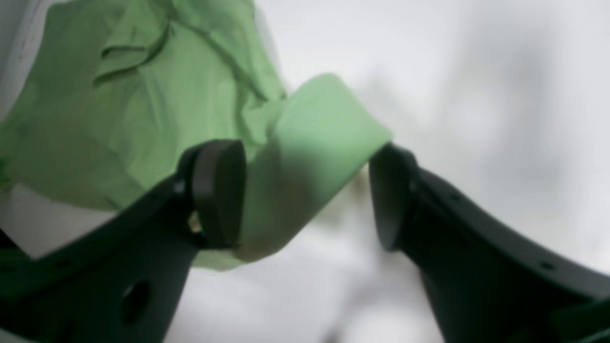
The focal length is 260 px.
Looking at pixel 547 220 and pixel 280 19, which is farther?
pixel 280 19

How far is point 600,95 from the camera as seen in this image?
0.467ft

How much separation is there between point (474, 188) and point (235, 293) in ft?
0.645

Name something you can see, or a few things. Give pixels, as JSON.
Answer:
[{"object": "T-shirt", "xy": [142, 109]}]

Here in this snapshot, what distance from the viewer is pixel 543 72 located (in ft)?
0.503

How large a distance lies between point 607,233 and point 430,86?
12.5 centimetres

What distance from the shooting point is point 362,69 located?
0.196 meters

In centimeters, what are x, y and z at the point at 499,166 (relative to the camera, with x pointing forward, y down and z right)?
(15.7, -0.3, 11.7)

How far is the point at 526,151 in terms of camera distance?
0.501ft

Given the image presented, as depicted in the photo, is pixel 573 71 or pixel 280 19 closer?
pixel 573 71

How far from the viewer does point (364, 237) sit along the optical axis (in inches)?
7.25

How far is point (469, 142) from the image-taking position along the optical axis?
164 millimetres

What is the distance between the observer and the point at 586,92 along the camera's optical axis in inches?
5.70

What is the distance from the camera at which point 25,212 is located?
1.399ft

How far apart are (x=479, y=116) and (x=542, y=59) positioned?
4.7 cm

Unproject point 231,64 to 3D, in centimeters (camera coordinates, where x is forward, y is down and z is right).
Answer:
(23.9, -9.9, -6.8)

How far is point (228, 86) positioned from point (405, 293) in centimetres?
21.7
